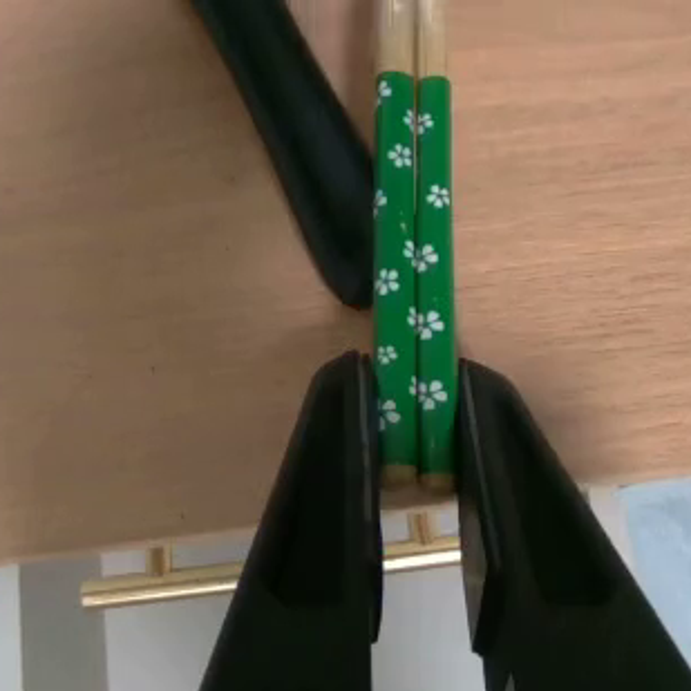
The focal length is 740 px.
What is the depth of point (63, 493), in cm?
12.5
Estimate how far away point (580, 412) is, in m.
0.129
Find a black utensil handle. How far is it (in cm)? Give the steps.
Location: (311, 142)
Edge pixels: (270, 158), (349, 122)
Size in pixels = sqrt((349 - 270)^2 + (158 - 122)^2) = 87 px
Real size ≈ 1.6 cm
Distance = focal length * real size / size in pixels = 740 * 1.6 / 87 = 13.6 cm
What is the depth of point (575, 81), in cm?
14.9
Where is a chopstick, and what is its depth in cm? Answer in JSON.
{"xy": [432, 320], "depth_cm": 11.8}
